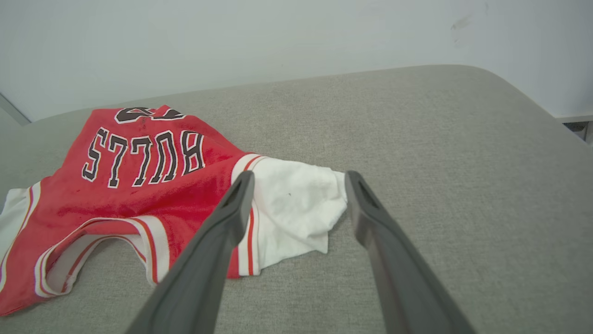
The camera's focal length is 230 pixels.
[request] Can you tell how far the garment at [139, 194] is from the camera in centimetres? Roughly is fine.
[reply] It's about 23 cm away.
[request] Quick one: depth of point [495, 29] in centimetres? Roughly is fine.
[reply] 52 cm.
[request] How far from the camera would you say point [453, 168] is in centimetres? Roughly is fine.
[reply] It's about 23 cm away.
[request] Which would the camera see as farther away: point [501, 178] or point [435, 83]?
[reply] That's point [435, 83].
